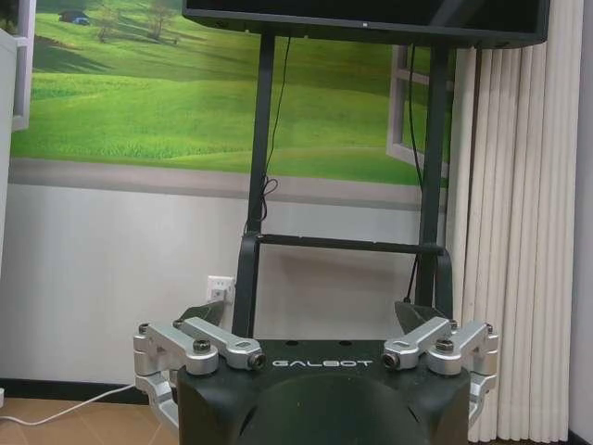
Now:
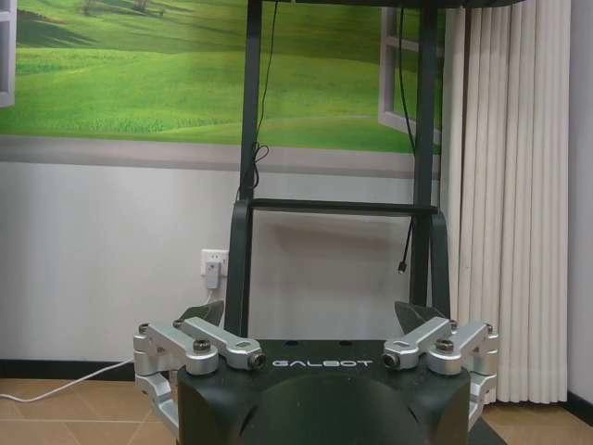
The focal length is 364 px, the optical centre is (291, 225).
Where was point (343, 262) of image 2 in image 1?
[347, 292]
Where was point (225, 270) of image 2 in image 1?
[231, 297]
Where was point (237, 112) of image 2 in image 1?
[247, 141]
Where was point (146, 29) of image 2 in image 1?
[160, 56]
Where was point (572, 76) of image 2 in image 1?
[580, 116]
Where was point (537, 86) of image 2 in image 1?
[546, 126]
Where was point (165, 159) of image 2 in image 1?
[174, 186]
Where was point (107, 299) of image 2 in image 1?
[113, 322]
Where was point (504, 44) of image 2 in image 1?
[514, 84]
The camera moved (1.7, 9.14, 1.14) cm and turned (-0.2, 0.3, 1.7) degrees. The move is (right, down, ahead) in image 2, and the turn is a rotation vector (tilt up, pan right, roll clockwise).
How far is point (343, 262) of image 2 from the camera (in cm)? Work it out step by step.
Match in image 1: (347, 292)
Lens distortion: small
Without the rotation = (347, 292) rotated by (0.2, -0.3, -1.7) degrees = (347, 289)
Parallax in y = 289 − 262 = 27 px
Pixels from centre = 289 − 225 = 64 px
Depth = (focal length × move down − pixels from centre × move ahead) ÷ parallax = (364 × 9.14 − 64 × 1.14) ÷ 27 = (3326.96 − 72.96) ÷ 27 = 3254 ÷ 27 = 120.5 cm
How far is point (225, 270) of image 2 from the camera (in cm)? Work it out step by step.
Match in image 1: (231, 297)
Lens distortion: small
Without the rotation = (231, 297) rotated by (0.2, -0.3, -1.7) degrees = (231, 298)
Parallax in y = 298 − 270 = 28 px
Pixels from centre = 298 − 225 = 73 px
Depth = (focal length × move down − pixels from centre × move ahead) ÷ parallax = (364 × 9.14 − 73 × 1.14) ÷ 28 = (3326.96 − 83.22) ÷ 28 = 3243.74 ÷ 28 = 115.8 cm
